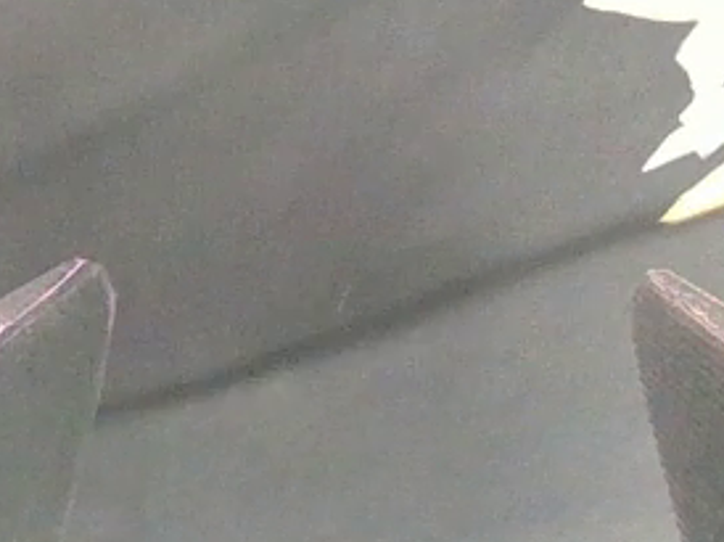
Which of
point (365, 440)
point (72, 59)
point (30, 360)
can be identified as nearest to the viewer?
point (30, 360)

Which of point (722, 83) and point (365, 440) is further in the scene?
point (365, 440)

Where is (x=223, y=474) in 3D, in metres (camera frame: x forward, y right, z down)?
(0.224, -0.029, 0.043)

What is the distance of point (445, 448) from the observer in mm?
224

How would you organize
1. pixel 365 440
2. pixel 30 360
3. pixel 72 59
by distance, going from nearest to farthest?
1. pixel 30 360
2. pixel 72 59
3. pixel 365 440

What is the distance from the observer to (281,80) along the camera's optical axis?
20.0cm

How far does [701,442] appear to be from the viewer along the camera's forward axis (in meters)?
0.120

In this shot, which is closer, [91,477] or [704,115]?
[704,115]

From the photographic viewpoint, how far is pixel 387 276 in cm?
21.2

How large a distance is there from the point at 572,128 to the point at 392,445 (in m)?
0.076

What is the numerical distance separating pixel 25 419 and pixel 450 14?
0.115 m

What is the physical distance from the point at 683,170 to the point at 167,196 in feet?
0.339

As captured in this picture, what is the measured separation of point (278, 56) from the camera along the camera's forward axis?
0.198m

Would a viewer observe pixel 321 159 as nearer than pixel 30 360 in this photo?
No

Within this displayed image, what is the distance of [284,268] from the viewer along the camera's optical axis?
211 millimetres

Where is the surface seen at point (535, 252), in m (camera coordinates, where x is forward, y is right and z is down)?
(0.211, 0.035, -0.004)

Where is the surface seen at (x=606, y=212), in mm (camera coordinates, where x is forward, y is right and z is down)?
(209, 50, -12)

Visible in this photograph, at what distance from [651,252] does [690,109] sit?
0.099 ft

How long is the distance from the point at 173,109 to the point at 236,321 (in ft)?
0.148

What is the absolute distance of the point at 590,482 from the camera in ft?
0.746

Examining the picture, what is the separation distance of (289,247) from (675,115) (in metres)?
0.081

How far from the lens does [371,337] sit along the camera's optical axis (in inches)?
8.51

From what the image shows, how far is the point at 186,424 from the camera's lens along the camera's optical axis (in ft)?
0.725
